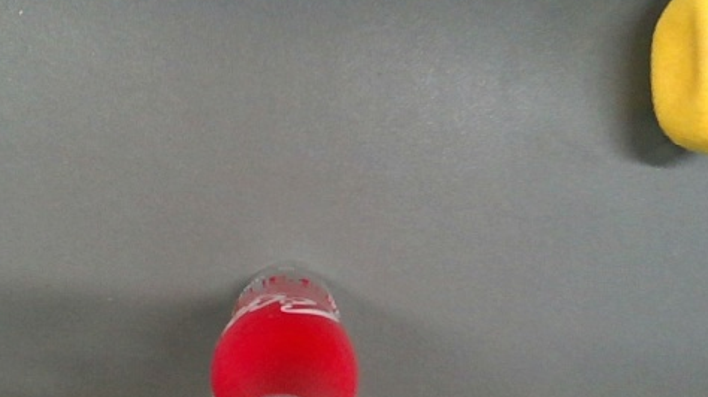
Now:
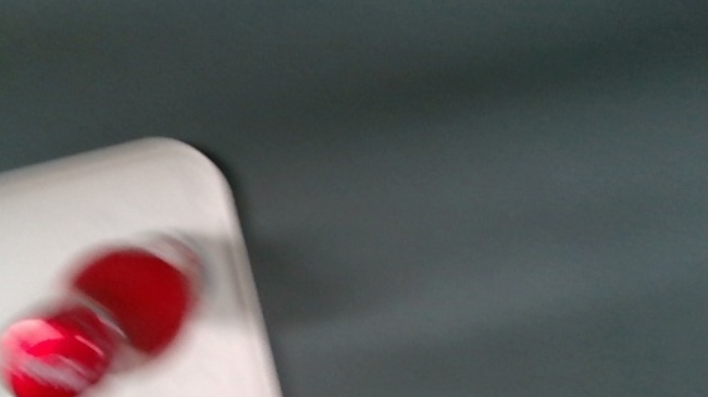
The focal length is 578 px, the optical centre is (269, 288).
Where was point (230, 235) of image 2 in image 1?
out of view
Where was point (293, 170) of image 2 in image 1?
out of view
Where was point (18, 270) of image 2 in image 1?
out of view
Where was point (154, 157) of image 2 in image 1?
out of view
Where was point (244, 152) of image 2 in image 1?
out of view
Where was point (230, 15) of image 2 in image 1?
out of view
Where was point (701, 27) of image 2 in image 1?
out of view
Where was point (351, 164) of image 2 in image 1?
out of view
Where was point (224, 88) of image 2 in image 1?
out of view
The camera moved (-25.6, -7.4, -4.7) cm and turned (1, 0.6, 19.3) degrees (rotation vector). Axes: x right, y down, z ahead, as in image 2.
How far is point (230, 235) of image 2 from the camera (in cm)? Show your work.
In image 1: out of view, so can't triangulate
Depth by eye ≈ 31.8 cm
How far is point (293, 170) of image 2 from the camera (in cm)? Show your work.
In image 1: out of view, so can't triangulate
Depth by eye ≈ 31.8 cm
